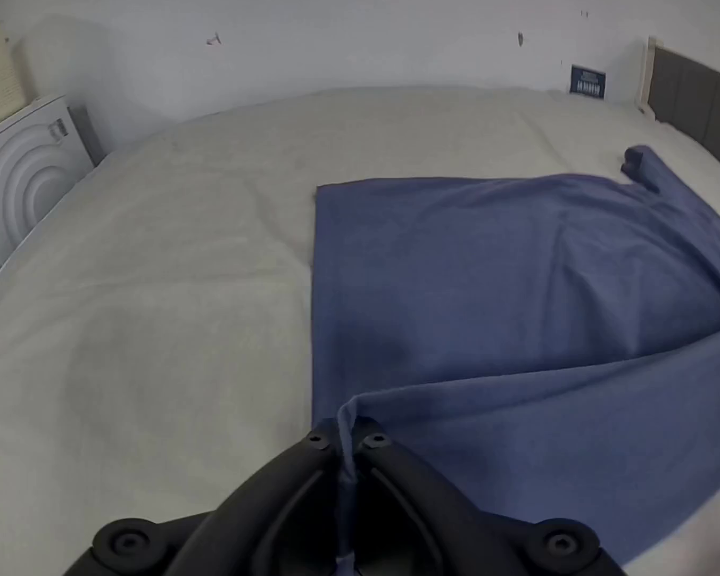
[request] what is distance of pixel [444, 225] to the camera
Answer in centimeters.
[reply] 25.6 centimeters
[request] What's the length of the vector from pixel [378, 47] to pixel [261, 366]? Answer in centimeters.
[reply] 95.5 centimeters
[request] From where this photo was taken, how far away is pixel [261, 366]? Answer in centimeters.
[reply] 18.6 centimeters
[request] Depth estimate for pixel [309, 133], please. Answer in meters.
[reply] 0.469 meters
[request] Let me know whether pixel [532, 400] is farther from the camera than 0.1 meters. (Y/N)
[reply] Y
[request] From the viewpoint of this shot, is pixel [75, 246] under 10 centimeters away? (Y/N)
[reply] N
